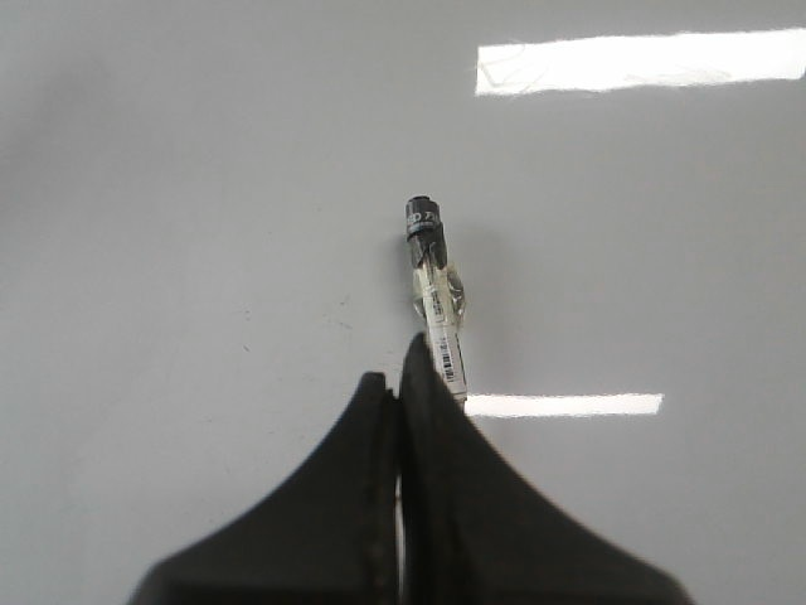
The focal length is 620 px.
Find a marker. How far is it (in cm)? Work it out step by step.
Pixel: (436, 293)
Edges: (414, 303), (464, 297)
Span in pixels = sqrt((464 - 414)^2 + (303 - 297)^2) = 50 px
Actual span ≈ 2.9 cm
Depth = focal length * actual span / span in pixels = 620 * 2.9 / 50 = 36.0 cm
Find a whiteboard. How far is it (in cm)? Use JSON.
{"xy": [189, 227], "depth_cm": 37.5}
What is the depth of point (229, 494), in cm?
33.3
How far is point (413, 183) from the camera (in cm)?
38.2
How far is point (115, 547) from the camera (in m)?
0.327
